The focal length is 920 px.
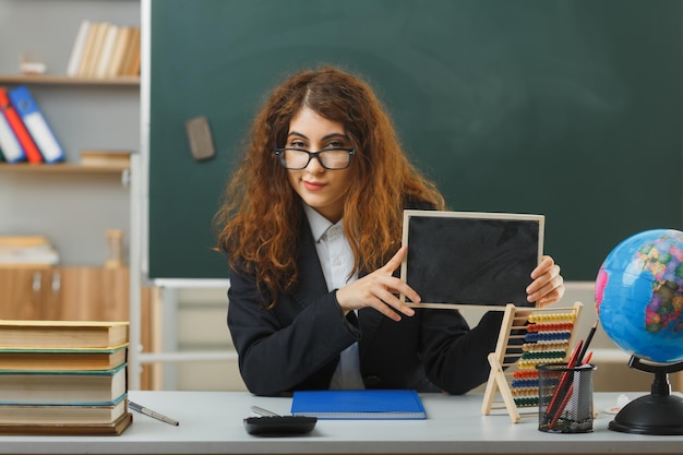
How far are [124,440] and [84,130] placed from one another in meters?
3.61

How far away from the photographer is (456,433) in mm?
1546

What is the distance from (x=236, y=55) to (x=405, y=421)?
226 cm

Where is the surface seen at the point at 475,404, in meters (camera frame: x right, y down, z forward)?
(0.27, 0.36, 1.88)

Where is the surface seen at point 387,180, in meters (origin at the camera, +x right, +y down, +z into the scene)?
(0.11, -0.12, 2.27)

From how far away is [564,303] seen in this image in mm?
3588

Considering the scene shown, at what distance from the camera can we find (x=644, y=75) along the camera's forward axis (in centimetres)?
360

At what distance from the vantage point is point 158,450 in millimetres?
1458

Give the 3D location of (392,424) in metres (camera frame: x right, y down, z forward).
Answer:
(0.09, 0.35, 1.62)

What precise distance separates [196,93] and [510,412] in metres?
2.29

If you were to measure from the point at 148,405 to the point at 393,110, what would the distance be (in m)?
2.02

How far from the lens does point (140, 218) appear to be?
3607mm

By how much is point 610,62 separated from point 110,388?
106 inches

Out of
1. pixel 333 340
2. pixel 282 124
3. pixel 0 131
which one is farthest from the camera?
pixel 0 131

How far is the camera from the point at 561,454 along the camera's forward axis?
1480 millimetres

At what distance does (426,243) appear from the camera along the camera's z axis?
1.75m

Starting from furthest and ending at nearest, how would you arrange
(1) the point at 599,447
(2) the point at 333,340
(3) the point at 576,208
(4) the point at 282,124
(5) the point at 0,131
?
(5) the point at 0,131 > (3) the point at 576,208 > (4) the point at 282,124 > (2) the point at 333,340 > (1) the point at 599,447

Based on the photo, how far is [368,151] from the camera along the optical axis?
226 centimetres

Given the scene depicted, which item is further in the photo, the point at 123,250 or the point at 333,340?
the point at 123,250

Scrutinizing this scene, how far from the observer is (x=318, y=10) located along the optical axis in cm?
360

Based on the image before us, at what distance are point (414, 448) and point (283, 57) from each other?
94.6 inches

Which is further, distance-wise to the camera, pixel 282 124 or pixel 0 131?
pixel 0 131

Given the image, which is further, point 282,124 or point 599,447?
point 282,124
